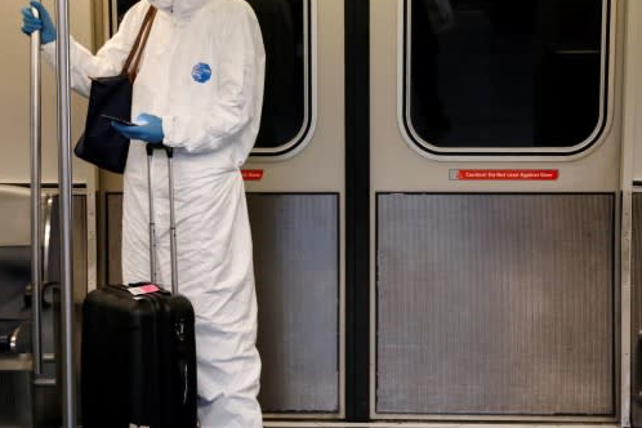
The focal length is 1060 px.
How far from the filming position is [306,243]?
493 centimetres

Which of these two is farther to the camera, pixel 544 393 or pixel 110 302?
pixel 544 393

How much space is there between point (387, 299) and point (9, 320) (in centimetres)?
169

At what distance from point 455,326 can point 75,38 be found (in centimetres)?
219

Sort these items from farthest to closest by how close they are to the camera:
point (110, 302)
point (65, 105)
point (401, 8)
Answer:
point (401, 8) → point (110, 302) → point (65, 105)

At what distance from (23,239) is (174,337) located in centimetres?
122

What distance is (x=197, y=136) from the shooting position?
13.1 feet

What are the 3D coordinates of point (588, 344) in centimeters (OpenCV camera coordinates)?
(123, 60, 489)

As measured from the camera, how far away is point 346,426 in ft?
16.1

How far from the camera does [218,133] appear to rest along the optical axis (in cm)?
400

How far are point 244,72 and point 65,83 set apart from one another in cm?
159

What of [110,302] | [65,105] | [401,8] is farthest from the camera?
[401,8]

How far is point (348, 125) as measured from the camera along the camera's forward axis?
4.88m

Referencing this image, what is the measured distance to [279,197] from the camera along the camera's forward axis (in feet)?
16.2

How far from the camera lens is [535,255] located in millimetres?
4880

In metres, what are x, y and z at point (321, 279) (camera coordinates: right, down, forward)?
(0.00, 0.30, 4.93)

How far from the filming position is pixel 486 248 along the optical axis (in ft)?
16.0

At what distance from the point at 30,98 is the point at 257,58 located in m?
1.02

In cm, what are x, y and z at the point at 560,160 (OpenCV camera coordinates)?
(109, -24, 483)

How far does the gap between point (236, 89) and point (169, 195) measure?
486 millimetres

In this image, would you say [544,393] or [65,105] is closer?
[65,105]

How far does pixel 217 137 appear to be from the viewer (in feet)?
13.2
